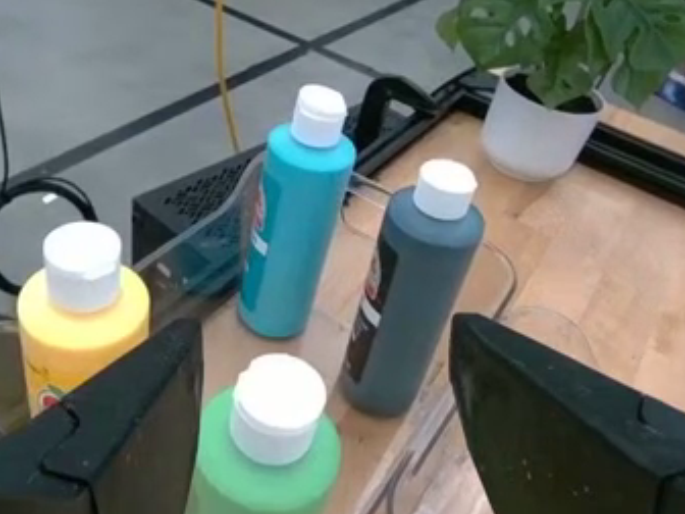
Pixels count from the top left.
the white cap seen at (280, 390) depth estimate	19.6 centimeters
the white cap seen at (280, 390) real width	2.6 centimeters
the green bottle seen at (270, 441) distance from lens	19.4 centimeters
the yellow bottle seen at (84, 298) camera distance	23.3 centimeters
Euclidean the green bottle seen at (270, 441)–the white cap seen at (280, 390)	1.5 centimeters
